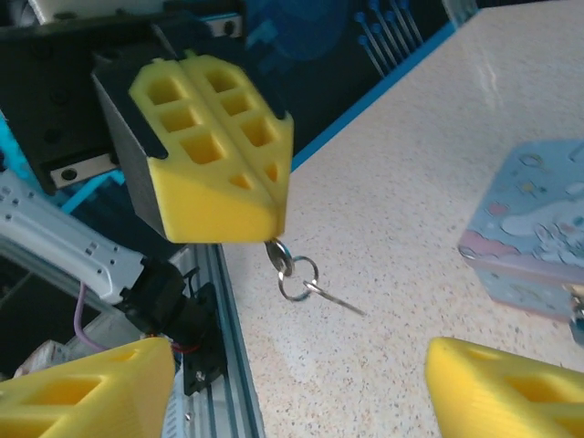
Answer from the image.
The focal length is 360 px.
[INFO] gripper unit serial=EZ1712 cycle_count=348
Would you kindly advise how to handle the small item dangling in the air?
Grip it firmly so it doesn't slip
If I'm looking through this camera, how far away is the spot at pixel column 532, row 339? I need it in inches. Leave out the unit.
11.0
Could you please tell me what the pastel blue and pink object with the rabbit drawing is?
A small decorated box
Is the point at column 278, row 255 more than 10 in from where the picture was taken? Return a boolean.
false
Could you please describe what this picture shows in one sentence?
A robot gripper with yellow ridged fingers holds a metal ring with small metal pieces over a pale speckled table, with a pastel box at the right.
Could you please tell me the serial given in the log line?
EZ1712
